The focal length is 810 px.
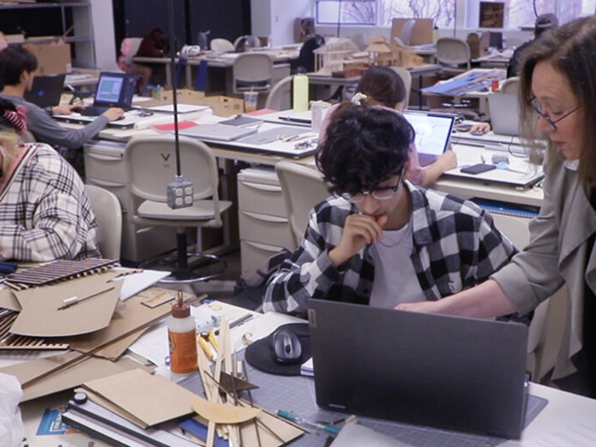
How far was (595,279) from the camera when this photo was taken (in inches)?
52.9

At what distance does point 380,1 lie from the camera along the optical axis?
39.8 ft

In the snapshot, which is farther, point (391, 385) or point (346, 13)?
point (346, 13)

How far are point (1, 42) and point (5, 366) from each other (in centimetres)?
405

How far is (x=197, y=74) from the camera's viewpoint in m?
8.82

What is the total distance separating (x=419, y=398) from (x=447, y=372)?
0.08 m

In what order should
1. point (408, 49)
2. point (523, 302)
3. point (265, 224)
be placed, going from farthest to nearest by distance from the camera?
point (408, 49) → point (265, 224) → point (523, 302)

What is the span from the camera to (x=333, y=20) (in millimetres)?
12652

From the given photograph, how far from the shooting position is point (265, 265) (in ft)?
8.84

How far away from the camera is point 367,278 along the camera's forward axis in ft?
6.08

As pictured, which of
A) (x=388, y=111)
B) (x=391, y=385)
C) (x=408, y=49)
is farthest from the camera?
(x=408, y=49)

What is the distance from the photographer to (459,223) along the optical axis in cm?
181

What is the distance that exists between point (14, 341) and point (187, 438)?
557mm

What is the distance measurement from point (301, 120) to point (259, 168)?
0.69m

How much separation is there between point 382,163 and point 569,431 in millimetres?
672

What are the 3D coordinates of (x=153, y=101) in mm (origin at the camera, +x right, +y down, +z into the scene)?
(-910, -770, 5186)

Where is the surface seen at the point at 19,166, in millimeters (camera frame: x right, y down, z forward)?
(-791, -161, 2353)

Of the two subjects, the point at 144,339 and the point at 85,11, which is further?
the point at 85,11

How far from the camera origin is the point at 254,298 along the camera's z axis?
2.50m

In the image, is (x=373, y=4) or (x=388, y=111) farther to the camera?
(x=373, y=4)

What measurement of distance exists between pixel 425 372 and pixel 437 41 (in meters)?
8.45

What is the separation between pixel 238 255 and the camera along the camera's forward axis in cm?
430

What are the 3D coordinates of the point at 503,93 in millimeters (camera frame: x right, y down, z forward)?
(1089, -691, 4240)
